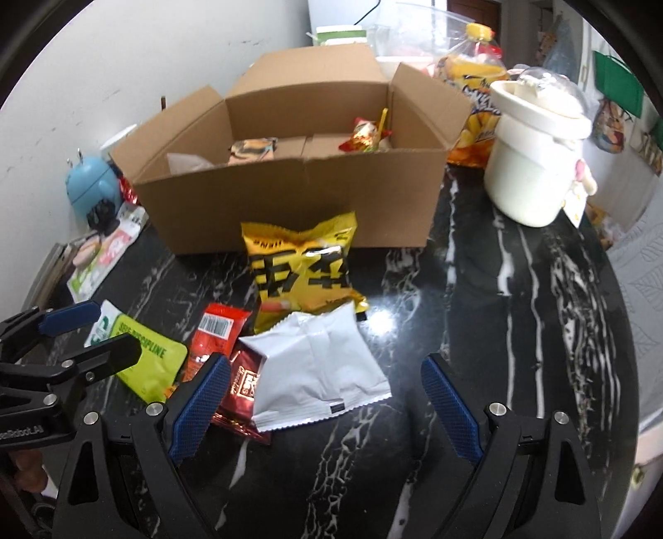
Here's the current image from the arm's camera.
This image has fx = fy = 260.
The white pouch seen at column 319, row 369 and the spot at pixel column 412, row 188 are 12.3 centimetres apart.
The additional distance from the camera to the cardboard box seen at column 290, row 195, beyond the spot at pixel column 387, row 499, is 5.6 centimetres.
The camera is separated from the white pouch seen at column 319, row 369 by 12.6 centimetres.
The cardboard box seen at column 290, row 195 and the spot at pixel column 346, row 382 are 11.6 centimetres apart.
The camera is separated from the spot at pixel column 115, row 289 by 20.0 centimetres.
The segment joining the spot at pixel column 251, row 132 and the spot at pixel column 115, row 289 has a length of 28.7 centimetres.
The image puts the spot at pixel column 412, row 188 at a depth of 15.0 centimetres.
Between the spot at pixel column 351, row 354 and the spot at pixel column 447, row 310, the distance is 8.0 centimetres.
